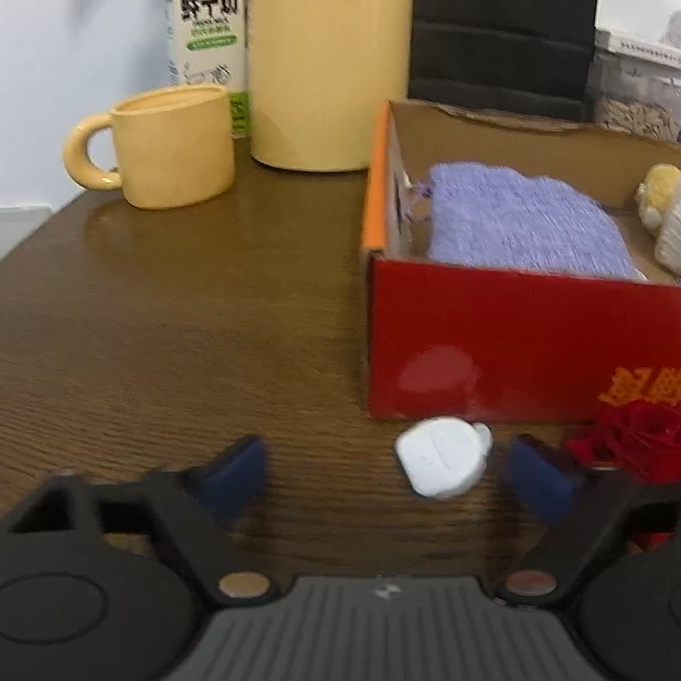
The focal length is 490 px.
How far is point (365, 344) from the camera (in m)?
0.159
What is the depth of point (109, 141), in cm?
63.0
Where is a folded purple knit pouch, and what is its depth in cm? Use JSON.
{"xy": [524, 224], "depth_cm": 20.5}
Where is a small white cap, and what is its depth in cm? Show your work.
Position in the image: (443, 464)
Endpoints: (404, 474), (492, 435)
Size in the image = √((492 − 404)² + (474 − 435)²) = 96 px
Physical size ≈ 3.2 cm
Depth = focal length × physical size ÷ size in the image = 490 × 3.2 ÷ 96 = 16.3 cm
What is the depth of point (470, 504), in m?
0.153
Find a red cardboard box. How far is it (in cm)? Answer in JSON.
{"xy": [524, 343], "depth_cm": 15.2}
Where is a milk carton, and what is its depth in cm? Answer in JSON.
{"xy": [205, 8], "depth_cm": 37.6}
